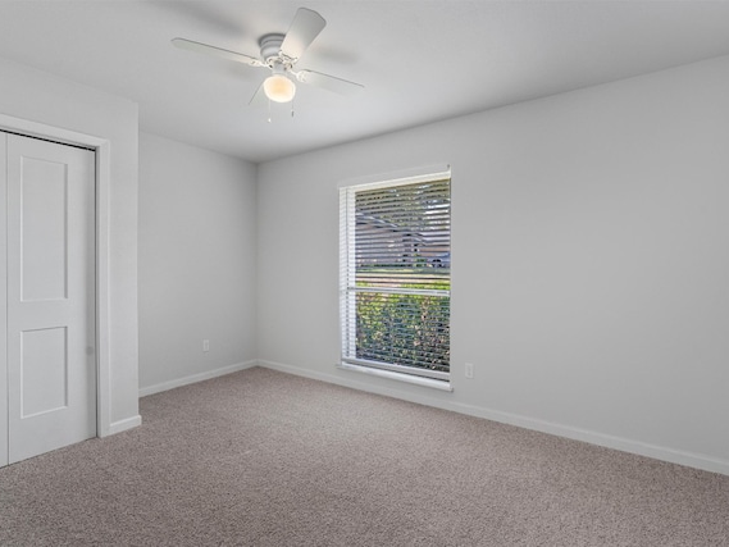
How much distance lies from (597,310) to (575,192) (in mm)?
860

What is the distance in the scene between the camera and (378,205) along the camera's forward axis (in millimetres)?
4201

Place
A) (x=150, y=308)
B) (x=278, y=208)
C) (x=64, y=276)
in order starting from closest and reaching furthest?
(x=64, y=276) → (x=150, y=308) → (x=278, y=208)

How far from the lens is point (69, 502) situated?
2.26m

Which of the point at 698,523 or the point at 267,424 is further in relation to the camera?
the point at 267,424

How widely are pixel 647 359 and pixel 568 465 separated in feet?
2.89

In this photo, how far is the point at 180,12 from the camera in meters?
2.14

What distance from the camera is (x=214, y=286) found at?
15.6ft

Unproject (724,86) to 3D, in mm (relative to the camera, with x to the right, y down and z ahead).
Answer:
(2176, -1130, 2484)

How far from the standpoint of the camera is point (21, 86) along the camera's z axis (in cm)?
272

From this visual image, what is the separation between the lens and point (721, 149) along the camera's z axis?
2492 mm

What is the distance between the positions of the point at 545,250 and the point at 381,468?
196cm

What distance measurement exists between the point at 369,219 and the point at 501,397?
209cm

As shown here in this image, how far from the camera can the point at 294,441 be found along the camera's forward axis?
9.94ft

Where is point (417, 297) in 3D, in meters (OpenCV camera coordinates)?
(0.50, 0.23, 3.96)

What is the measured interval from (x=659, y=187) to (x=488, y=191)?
1.16 metres

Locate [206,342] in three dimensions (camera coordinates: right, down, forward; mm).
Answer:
(-1744, 767, 4669)

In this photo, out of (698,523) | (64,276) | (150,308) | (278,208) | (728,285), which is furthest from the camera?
(278,208)

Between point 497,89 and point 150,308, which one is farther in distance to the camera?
point 150,308

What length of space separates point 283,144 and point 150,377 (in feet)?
8.83

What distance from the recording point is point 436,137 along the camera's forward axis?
3701 millimetres

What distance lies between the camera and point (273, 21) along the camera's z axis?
2.19 metres

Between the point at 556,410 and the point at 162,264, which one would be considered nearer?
the point at 556,410
